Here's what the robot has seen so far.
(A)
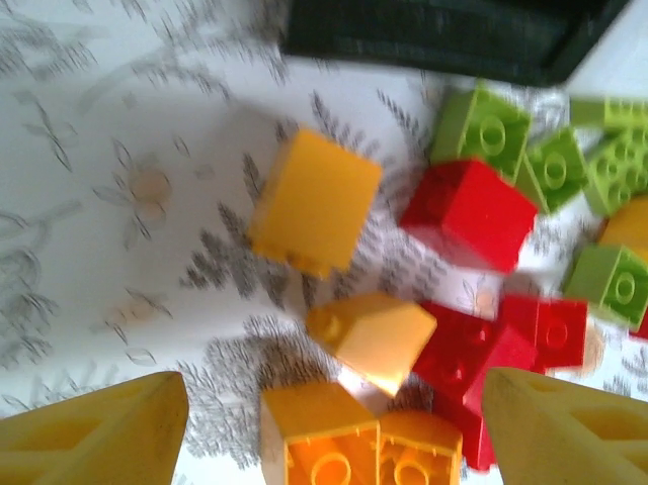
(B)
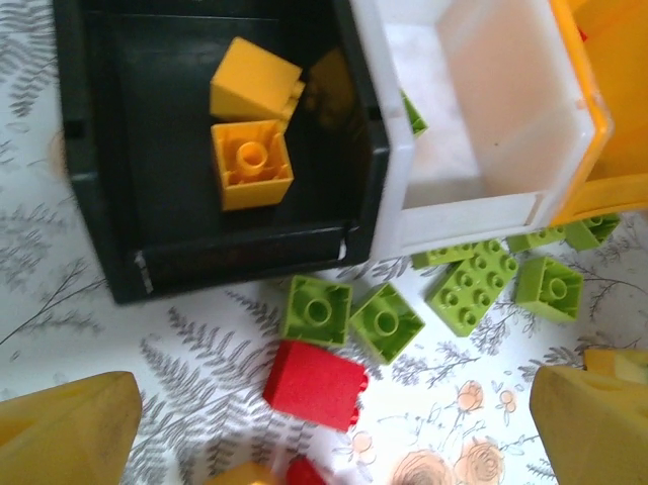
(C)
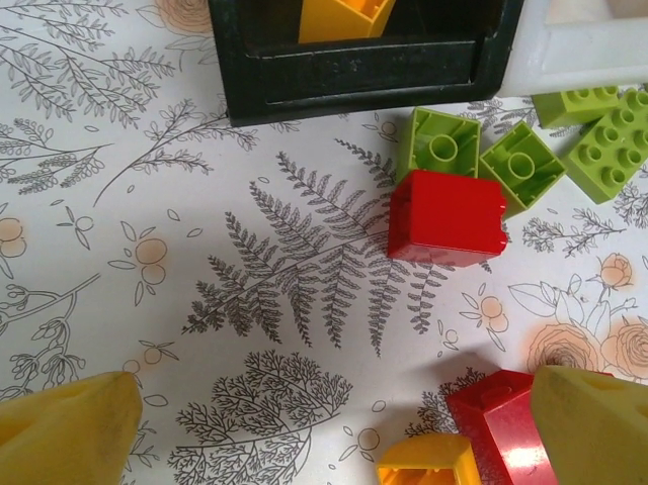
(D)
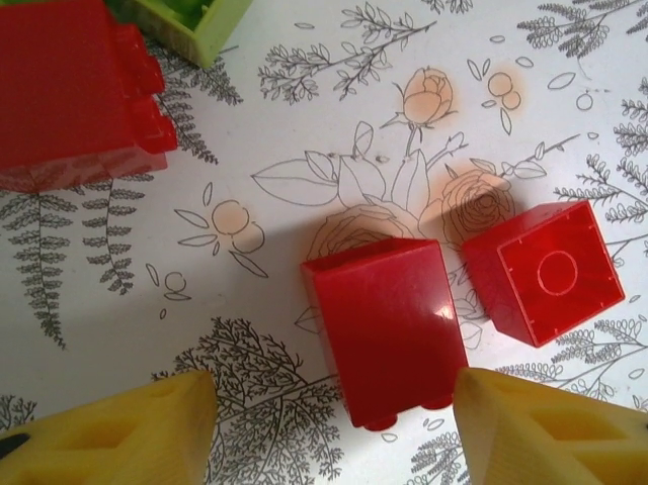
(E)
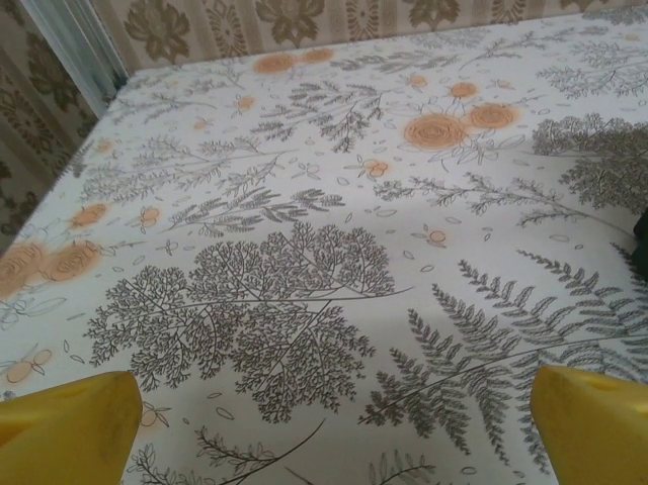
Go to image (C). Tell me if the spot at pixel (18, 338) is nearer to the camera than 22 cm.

yes

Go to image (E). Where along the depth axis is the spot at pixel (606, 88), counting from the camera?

26.9 cm

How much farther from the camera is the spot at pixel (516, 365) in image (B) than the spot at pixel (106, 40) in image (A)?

11.7 cm

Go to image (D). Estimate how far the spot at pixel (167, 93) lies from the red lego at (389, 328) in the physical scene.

9.0 cm

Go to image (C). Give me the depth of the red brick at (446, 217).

15.6 cm

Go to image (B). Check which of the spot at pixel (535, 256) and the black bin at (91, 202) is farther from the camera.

the spot at pixel (535, 256)

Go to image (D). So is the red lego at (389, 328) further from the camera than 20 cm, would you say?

no

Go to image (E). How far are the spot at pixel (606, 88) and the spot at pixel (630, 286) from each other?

16.9 cm

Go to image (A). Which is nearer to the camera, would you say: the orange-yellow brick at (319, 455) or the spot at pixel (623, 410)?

the spot at pixel (623, 410)

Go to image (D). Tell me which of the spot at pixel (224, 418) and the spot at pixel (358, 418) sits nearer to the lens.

the spot at pixel (358, 418)

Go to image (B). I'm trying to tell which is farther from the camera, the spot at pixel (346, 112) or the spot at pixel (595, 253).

the spot at pixel (595, 253)

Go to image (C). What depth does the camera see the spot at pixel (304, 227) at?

18.0 cm

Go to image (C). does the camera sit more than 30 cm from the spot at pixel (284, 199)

no

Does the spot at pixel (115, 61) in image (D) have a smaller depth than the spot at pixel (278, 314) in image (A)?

yes

